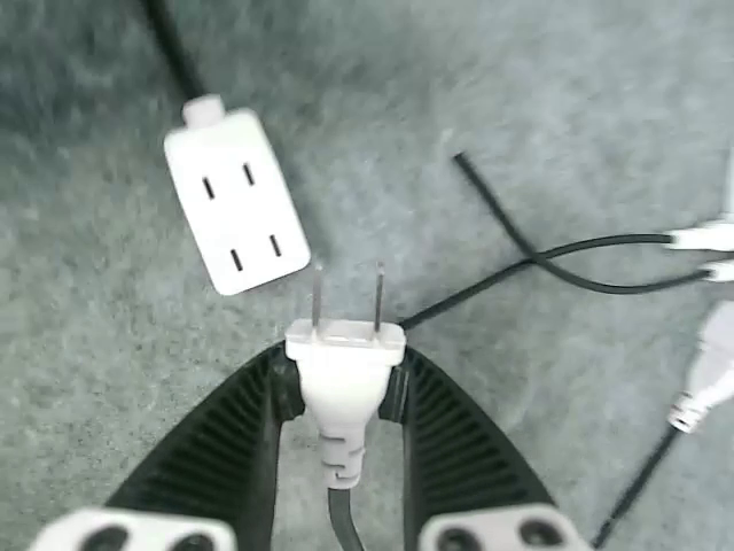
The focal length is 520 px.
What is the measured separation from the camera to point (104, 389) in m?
0.18

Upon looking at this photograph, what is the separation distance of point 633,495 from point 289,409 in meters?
0.20

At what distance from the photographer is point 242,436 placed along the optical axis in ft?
0.32

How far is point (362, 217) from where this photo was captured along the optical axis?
0.18m

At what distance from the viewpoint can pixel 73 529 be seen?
7.1cm

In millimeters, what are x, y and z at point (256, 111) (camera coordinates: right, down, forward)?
(-39, -53, 166)

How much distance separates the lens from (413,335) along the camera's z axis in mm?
198

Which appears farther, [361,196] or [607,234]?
[607,234]

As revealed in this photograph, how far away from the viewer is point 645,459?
9.48 inches

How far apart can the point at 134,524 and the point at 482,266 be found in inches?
5.94

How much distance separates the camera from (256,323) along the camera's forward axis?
0.601 ft

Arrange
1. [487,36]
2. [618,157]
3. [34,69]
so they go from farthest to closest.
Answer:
[618,157] → [487,36] → [34,69]

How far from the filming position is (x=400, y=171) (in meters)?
0.18

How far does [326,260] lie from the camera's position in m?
0.18

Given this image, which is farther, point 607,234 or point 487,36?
point 607,234

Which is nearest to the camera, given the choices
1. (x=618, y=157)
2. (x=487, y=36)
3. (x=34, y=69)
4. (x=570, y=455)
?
(x=34, y=69)

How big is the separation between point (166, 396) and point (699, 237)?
20.8cm

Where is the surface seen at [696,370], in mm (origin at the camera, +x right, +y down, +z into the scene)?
(141, 42, 229)

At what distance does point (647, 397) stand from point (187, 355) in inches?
7.72

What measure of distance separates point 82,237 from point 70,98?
4.2cm

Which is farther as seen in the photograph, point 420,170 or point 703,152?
point 703,152

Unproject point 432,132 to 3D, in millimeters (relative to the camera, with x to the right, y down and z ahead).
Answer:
(19, -50, 181)

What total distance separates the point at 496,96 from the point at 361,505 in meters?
0.17
